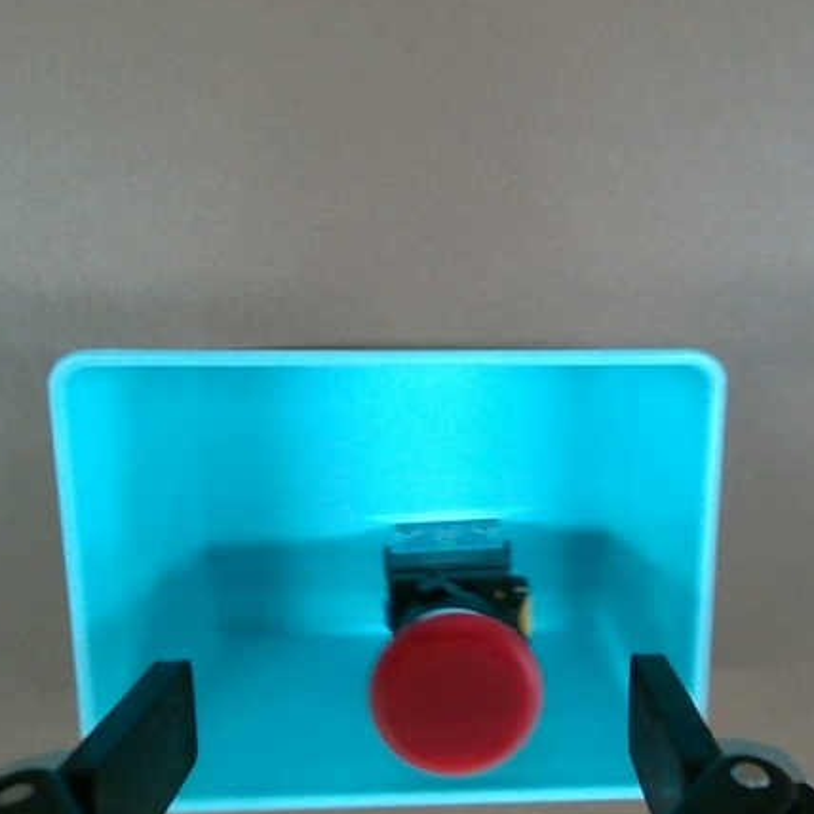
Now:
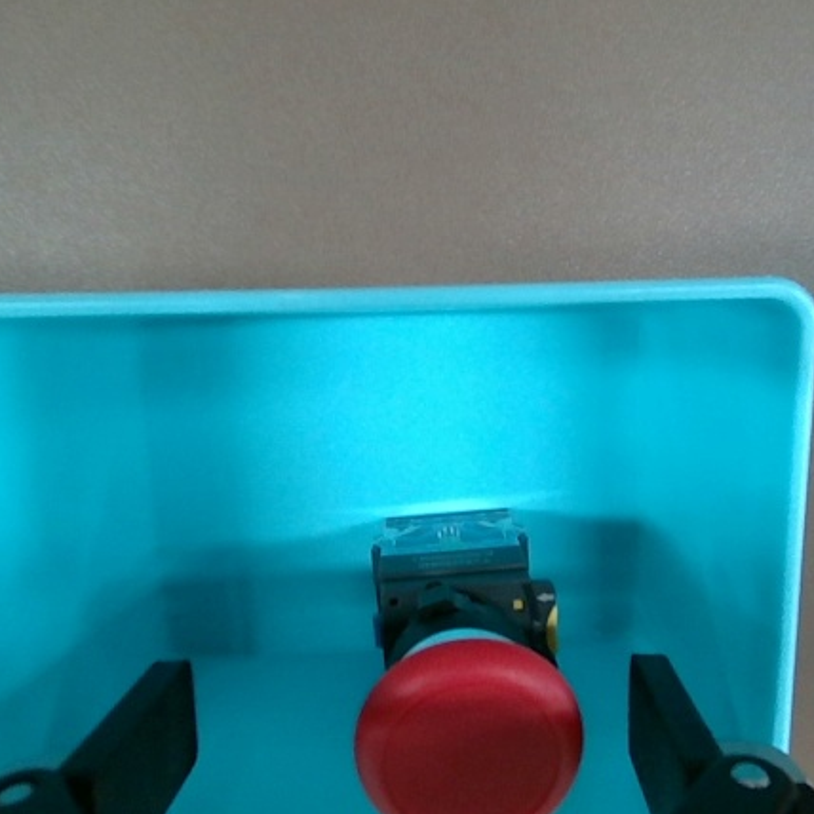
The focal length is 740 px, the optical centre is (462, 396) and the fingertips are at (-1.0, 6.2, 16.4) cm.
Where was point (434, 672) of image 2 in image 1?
[427, 640]
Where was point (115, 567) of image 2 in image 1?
[180, 552]
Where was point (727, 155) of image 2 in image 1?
[683, 234]
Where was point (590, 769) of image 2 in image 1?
[553, 719]
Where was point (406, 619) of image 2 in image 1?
[408, 600]
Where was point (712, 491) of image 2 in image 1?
[656, 510]
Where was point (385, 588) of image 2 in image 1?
[393, 578]
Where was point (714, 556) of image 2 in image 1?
[657, 563]
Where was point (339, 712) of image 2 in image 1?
[355, 673]
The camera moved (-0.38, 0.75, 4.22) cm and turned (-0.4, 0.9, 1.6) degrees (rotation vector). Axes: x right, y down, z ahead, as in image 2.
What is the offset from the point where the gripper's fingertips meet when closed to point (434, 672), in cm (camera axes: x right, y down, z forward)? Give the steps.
Match in image 1: (427, 640)
Lens distortion: small
Without the rotation = (427, 640) rotated by (0.4, -0.9, -1.6) degrees = (422, 636)
Disparity in y = 636 - 672 = -36 px
Pixels from centre = 636 - 396 = 240 px
Depth = (focal length × move down - pixels from centre × move ahead) / disparity = (740 × 0.75 - 240 × 4.22) / (-36) = (555 - 1012.8) / (-36) = -457.8 / (-36) = 12.7 cm
Right of the camera = (x - centre x) × depth / focal length = (434 - 462) × 12.7 / 740 = -0.5 cm
Down from the camera = (y - centre y) × depth / focal length = (672 - 396) × 12.7 / 740 = 4.7 cm
Offset = (right, down, depth) - fingertips = (-0.5, 4.7, 12.7) - (-1.0, 6.2, 16.4) = (0.5, -1.5, -3.7) cm
If I closed now, would that point be between the fingertips? no
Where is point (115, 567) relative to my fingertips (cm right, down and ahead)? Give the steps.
Match in image 1: (180, 552)
Lens distortion: small
Without the rotation = (180, 552) rotated by (0.4, -0.9, -1.6) degrees = (171, 556)
Disparity in x = 171 - 115 = 56 px
Pixels from centre = 171 - 462 = -291 px
Depth = (focal length × move right - pixels from centre × move ahead) / disparity = (740 × (-0.38) - (-291) × 4.22) / 56 = (-281.2 - (-1228.02)) / 56 = 946.82 / 56 = 16.9 cm
Right of the camera = (x - centre x) × depth / focal length = (115 - 462) × 16.9 / 740 = -7.9 cm
Down from the camera = (y - centre y) × depth / focal length = (567 - 396) × 16.9 / 740 = 3.9 cm
Offset = (right, down, depth) - fingertips = (-7.9, 3.9, 16.9) - (-1.0, 6.2, 16.4) = (-6.9, -2.3, 0.5) cm
If I closed now, would that point be between the fingertips? no
